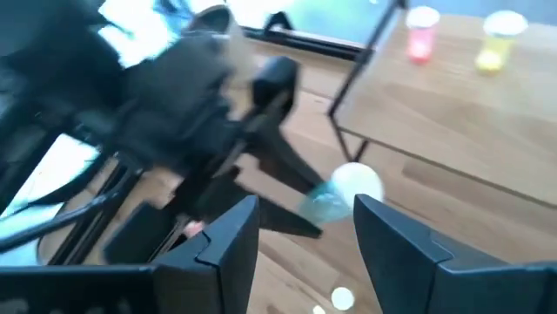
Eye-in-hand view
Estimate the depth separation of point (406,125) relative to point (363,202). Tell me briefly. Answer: In this image, point (406,125) is behind point (363,202) by roughly 23.0 centimeters.
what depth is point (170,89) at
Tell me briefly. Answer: Relative to the camera, point (170,89) sits at a depth of 16.8 centimeters.
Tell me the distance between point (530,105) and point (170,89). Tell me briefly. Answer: The 3D distance between point (530,105) and point (170,89) comes to 34.9 centimeters.
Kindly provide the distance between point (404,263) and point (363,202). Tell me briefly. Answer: Measured in 3D, the distance from point (404,263) to point (363,202) is 2.8 centimeters.
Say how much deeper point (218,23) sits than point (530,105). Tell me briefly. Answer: Behind point (530,105), at a greater camera distance, sits point (218,23), by 29.5 centimeters.
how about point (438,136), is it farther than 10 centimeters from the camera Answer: Yep
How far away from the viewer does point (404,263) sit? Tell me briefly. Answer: Measured from the camera, point (404,263) is 7.1 centimeters away.
